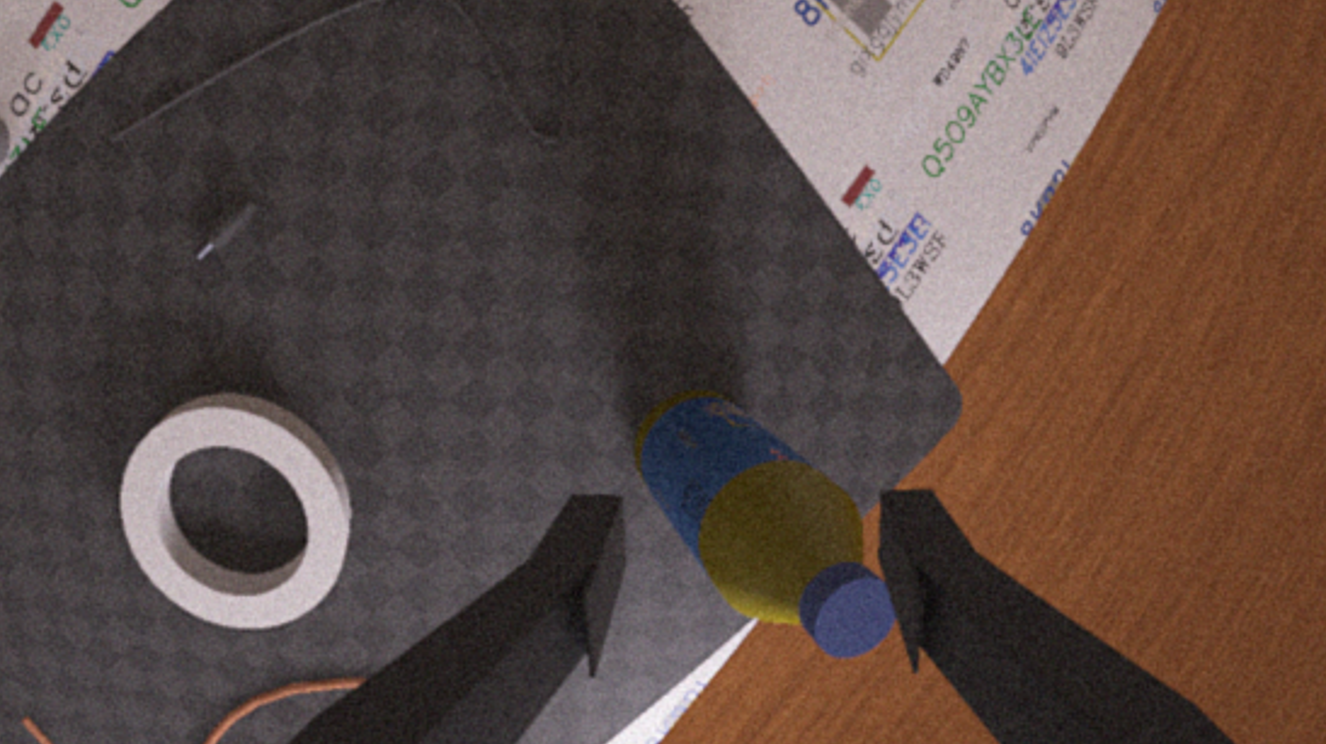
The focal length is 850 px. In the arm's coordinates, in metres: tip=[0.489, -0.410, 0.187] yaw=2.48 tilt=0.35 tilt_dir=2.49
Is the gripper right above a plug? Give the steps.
Plug: at (226, 226)
Going straight down, the gripper lands at: (565, 313)
Error right in the picture: about -0.154 m
Error up in the picture: about 0.051 m
Picture right, in the arm's axes = (cos(yaw), sin(yaw)) = (cos(2.48), sin(2.48)) = (-0.789, 0.614)
Picture up, in the arm's axes = (-sin(yaw), cos(yaw)) = (-0.614, -0.789)
Move = error right * picture right + error up * picture up = -0.154 * (-0.789, 0.614) + 0.051 * (-0.614, -0.789) = (0.090, -0.135) m
New position = tip + move = (0.489, -0.410) + (0.090, -0.135) = (0.579, -0.545) m
Length of the move = sqrt(0.090^2 + (-0.135)^2) = 0.162 m
Lined up (within 0.02 m)? 0.162 >= 0.02, so no
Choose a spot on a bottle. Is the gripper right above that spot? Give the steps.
Bottle: at (762, 522)
Going straight down, the gripper lands at: (565, 313)
Error right in the picture: about 0.045 m
Error up in the picture: about -0.055 m
Picture right, in the arm's axes = (cos(yaw), sin(yaw)) = (cos(2.48), sin(2.48)) = (-0.789, 0.614)
Picture up, in the arm's axes = (-sin(yaw), cos(yaw)) = (-0.614, -0.789)
Move = error right * picture right + error up * picture up = 0.045 * (-0.789, 0.614) + (-0.055) * (-0.614, -0.789) = (-0.002, 0.071) m
New position = tip + move = (0.489, -0.410) + (-0.002, 0.071) = (0.487, -0.339) m
Length of the move = sqrt((-0.002)^2 + 0.071^2) = 0.071 m
Lined up (within 0.02 m)? 0.071 >= 0.02, so no
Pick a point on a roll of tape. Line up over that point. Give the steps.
Roll of tape: at (195, 570)
Going straight down, the gripper lands at: (565, 313)
Error right in the picture: about -0.195 m
Error up in the picture: about -0.110 m
Picture right, in the arm's axes = (cos(yaw), sin(yaw)) = (cos(2.48), sin(2.48)) = (-0.789, 0.614)
Picture up, in the arm's axes = (-sin(yaw), cos(yaw)) = (-0.614, -0.789)
Move = error right * picture right + error up * picture up = -0.195 * (-0.789, 0.614) + (-0.110) * (-0.614, -0.789) = (0.221, -0.033) m
New position = tip + move = (0.489, -0.410) + (0.221, -0.033) = (0.710, -0.443) m
Length of the move = sqrt(0.221^2 + (-0.033)^2) = 0.223 m
Lined up before moving (within 0.02 m)? 0.223 >= 0.02, so no
